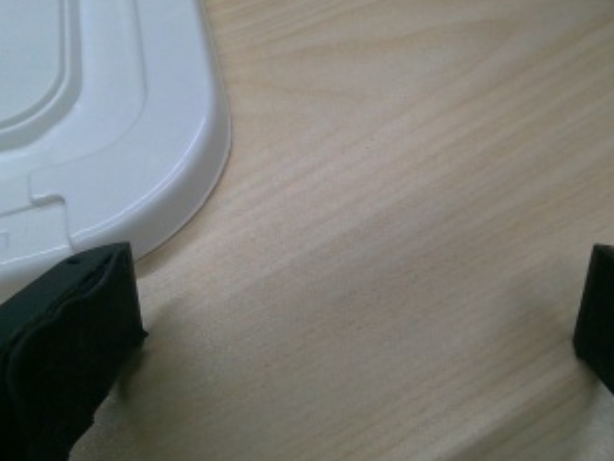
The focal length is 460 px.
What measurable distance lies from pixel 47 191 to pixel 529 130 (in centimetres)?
12.1

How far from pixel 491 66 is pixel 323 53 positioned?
5.0 cm

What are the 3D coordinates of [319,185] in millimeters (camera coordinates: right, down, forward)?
(3, -11, 116)

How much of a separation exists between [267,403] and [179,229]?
0.045 m

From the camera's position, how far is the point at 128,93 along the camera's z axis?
119mm

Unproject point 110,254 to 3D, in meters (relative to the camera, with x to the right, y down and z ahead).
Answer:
(-0.035, 0.004, 0.080)

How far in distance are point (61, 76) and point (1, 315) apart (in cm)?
7.9

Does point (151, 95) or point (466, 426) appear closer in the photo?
point (466, 426)

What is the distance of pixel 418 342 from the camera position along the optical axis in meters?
0.097

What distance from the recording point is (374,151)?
120 millimetres

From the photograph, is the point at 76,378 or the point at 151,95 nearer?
the point at 76,378

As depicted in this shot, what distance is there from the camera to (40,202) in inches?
3.99

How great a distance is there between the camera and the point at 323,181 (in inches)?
4.58

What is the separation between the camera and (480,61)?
134 mm

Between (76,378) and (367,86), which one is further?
(367,86)

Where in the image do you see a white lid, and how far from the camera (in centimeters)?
[38,122], 11.5 centimeters

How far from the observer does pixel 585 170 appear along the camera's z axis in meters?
0.116

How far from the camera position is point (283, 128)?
124 millimetres
